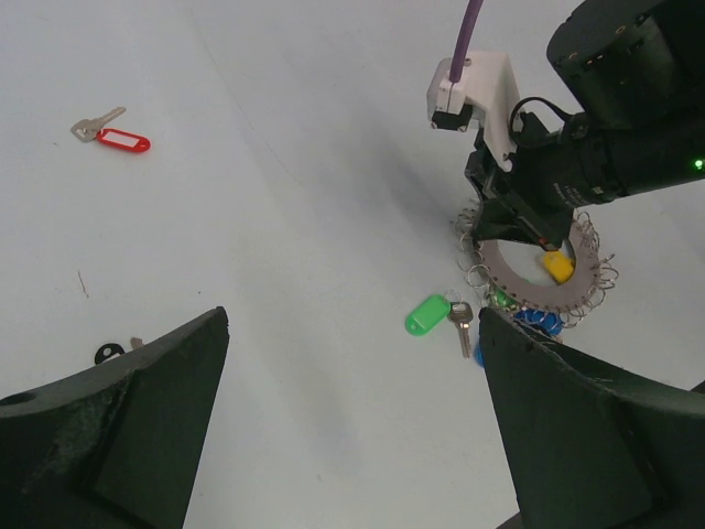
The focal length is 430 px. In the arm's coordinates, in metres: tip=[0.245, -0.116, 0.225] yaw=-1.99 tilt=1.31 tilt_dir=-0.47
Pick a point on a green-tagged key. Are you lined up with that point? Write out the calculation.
Green-tagged key: at (434, 309)
Where the gripper would land if lowered vertically: (308, 400)
Offset right in the picture ≈ 0.111 m
Offset up in the picture ≈ 0.081 m
Picture right, in the arm's axes = (cos(yaw), sin(yaw)) = (cos(-1.99), sin(-1.99)) = (-0.407, -0.913)
Picture up, in the arm's axes = (-sin(yaw), cos(yaw)) = (0.913, -0.407)
Move = offset right × picture right + offset up × picture up = 0.111 × (-0.407, -0.913) + 0.081 × (0.913, -0.407) = (0.029, -0.134) m
Goal = tip + move = (0.245, -0.116) + (0.029, -0.134) = (0.274, -0.250) m
Length of the move = √(0.029² + (-0.134)²) = 0.137 m
Lined up (within 0.02 m)? 0.137 ≥ 0.02, so no
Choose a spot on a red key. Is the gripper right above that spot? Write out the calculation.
Red key: at (116, 138)
Where the gripper would land if lowered vertically: (308, 400)
Offset right in the picture ≈ -0.188 m
Offset up in the picture ≈ 0.229 m
Picture right, in the arm's axes = (cos(yaw), sin(yaw)) = (cos(-1.99), sin(-1.99)) = (-0.407, -0.913)
Picture up, in the arm's axes = (-sin(yaw), cos(yaw)) = (0.913, -0.407)
Move = offset right × picture right + offset up × picture up = -0.188 × (-0.407, -0.913) + 0.229 × (0.913, -0.407) = (0.286, 0.078) m
Goal = tip + move = (0.245, -0.116) + (0.286, 0.078) = (0.531, -0.038) m
Length of the move = √(0.286² + 0.078²) = 0.296 m
Lined up (within 0.02 m)? 0.296 ≥ 0.02, so no
